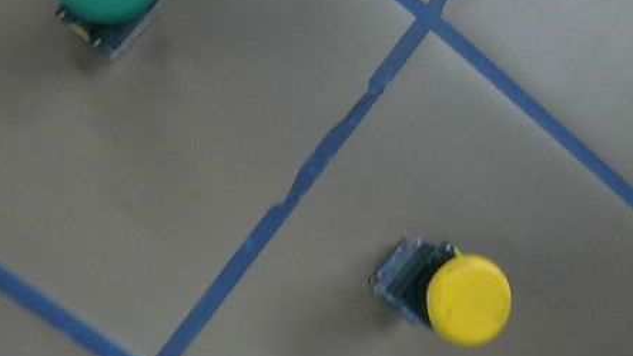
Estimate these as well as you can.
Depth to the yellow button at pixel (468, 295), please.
Roughly 27.6 cm.
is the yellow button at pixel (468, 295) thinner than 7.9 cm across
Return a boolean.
True
